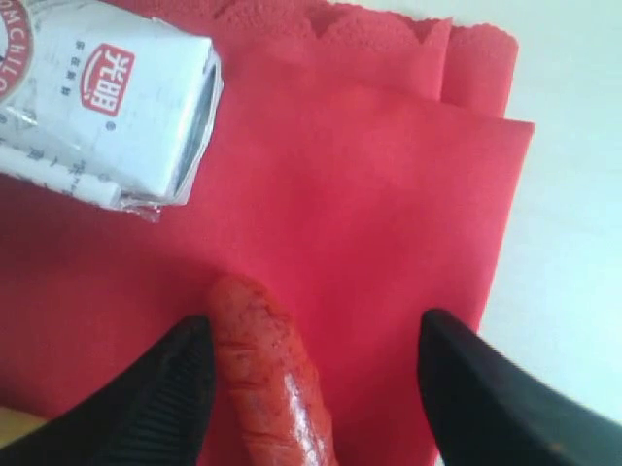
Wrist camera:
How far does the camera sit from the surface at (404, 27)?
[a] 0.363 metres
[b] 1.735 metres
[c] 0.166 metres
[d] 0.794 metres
[c]
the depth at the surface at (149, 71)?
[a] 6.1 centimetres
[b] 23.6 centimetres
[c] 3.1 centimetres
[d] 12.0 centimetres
[d]
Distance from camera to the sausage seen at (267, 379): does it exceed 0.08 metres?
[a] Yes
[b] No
[a]
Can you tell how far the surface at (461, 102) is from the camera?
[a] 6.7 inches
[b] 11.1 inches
[a]
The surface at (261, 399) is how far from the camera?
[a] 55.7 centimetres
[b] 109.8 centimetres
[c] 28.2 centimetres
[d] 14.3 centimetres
[d]
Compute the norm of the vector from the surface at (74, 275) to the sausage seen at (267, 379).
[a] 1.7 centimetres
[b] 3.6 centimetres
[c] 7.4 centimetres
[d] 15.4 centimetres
[c]
